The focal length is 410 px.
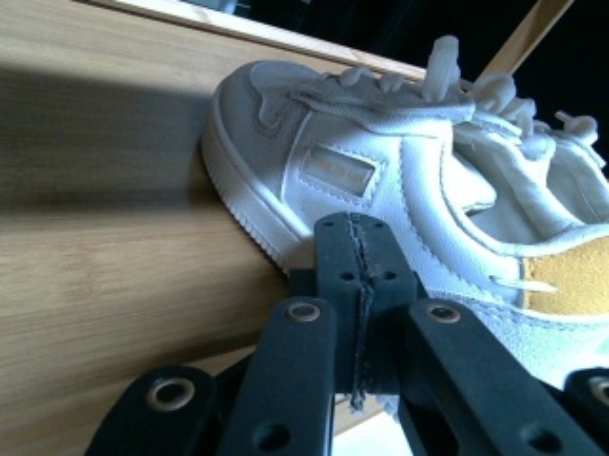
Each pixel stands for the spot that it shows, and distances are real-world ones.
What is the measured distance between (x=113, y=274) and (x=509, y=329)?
105mm

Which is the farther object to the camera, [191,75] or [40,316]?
[191,75]

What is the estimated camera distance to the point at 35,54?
0.157 meters

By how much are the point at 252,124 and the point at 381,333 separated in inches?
3.53

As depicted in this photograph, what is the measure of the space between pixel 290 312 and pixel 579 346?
7.9 cm

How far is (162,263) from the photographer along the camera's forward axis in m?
0.123

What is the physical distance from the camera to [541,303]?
9.7cm

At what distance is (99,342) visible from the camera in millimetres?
100

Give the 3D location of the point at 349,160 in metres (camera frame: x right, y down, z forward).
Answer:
(0.013, -0.019, 0.116)

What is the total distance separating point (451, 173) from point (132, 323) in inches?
3.67

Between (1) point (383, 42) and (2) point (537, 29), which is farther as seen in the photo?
(1) point (383, 42)

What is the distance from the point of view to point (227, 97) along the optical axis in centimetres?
15.3

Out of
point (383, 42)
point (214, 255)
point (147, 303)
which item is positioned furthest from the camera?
point (383, 42)

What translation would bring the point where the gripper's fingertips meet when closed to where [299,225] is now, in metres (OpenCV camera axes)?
(-0.014, -0.007, 0.014)

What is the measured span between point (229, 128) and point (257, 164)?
0.021 metres

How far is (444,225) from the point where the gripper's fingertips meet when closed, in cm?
2.5

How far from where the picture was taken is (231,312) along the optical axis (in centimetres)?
12.3

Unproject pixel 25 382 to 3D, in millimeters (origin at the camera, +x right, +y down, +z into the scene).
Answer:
(-59, 33, 88)

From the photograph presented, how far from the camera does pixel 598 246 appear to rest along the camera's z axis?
0.301ft

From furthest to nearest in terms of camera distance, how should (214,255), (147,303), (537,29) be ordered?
(537,29), (214,255), (147,303)

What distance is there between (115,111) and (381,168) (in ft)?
0.352

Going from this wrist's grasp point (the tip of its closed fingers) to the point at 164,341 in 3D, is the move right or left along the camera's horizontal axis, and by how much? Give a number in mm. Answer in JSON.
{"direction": "left", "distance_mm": 49}

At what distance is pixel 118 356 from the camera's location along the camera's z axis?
0.099 m

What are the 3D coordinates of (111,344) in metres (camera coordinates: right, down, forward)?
(-0.047, 0.028, 0.101)

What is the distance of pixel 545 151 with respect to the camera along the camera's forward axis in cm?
13.1

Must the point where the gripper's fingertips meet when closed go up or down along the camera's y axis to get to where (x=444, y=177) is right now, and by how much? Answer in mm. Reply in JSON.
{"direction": "up", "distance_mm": 19}

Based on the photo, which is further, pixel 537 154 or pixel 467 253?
pixel 537 154
